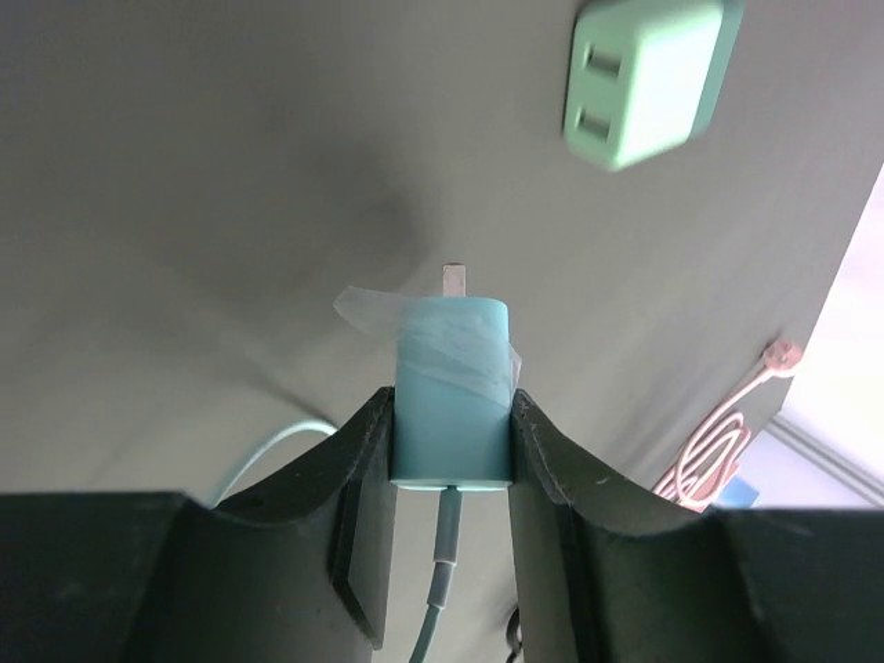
Q1. To place the metal prong at (452,272) at the teal plug at (649,58), which direction across the image would it travel, left or right?
[A] left [B] right
A1. [B]

Q2. To put the metal prong at (452,272) at the teal plug at (649,58), which way in the frame must it move? Choose up or down.
[A] up [B] down
A2. [A]

